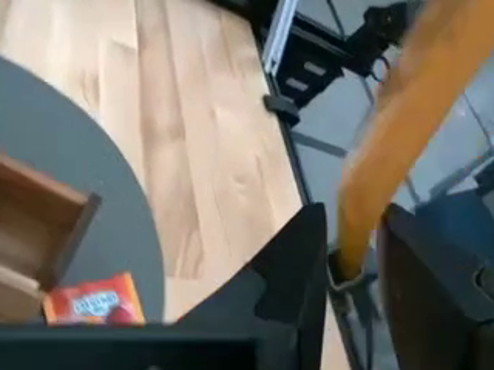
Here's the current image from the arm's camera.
Is the gripper's right side, from the camera's view, the side facing the large orange sachet at [99, 301]?
=> no
To bring the large orange sachet at [99, 301] within the gripper's grasp, should the gripper travel toward the camera image's left side?
=> yes
